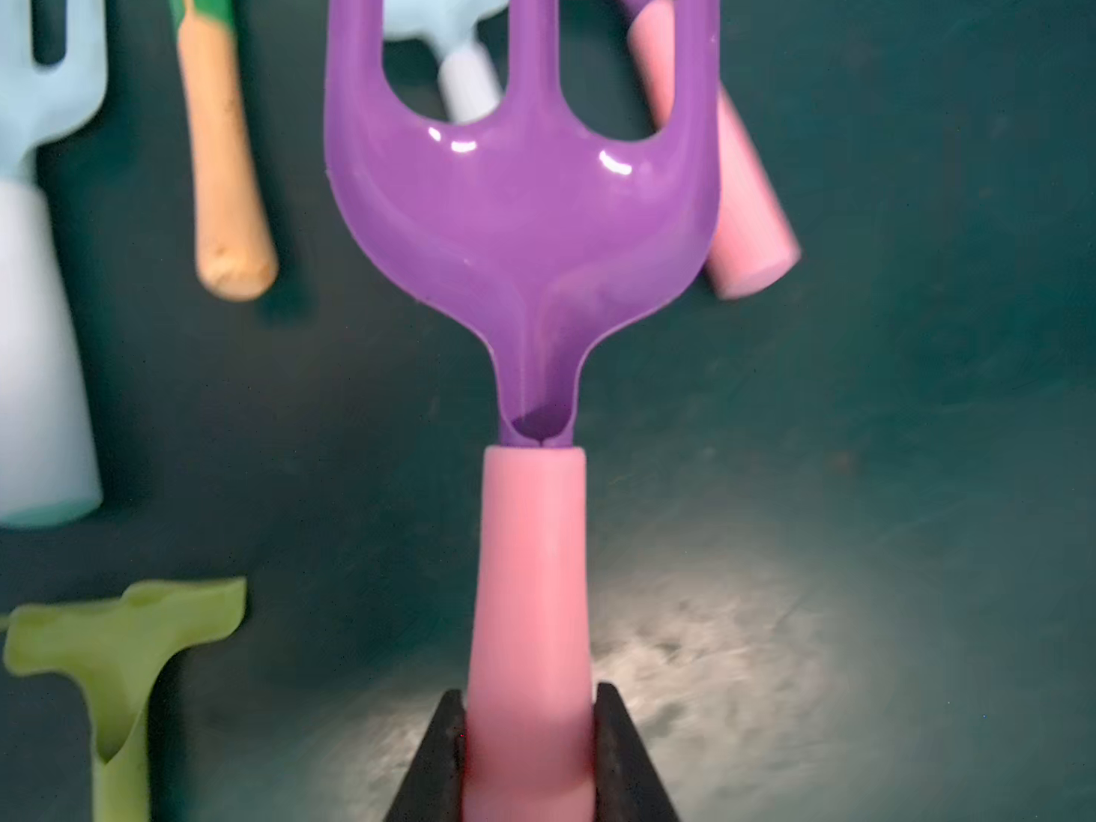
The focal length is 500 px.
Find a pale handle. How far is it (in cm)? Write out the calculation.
Location: (38, 449)
Edges: (5, 179), (48, 525)
Size in pixels = sqrt((48 - 5)**2 + (525 - 179)**2) = 349 px
True size ~ 10.9 cm
Distance from the camera = focal length * true size / size in pixels = 500 * 10.9 / 349 = 15.6 cm
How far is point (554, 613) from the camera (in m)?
0.077
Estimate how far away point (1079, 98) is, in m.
0.213
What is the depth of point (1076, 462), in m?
0.193
